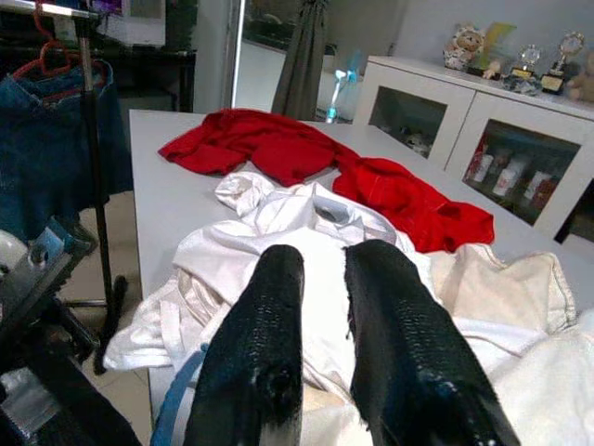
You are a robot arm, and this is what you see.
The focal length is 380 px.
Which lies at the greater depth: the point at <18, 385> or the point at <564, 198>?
the point at <564, 198>

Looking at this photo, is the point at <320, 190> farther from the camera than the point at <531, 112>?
no

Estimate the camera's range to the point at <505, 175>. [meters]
around 1.151m

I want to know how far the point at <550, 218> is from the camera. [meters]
around 1.042m

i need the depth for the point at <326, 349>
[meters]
around 0.296m

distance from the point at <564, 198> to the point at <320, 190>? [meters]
around 0.843m

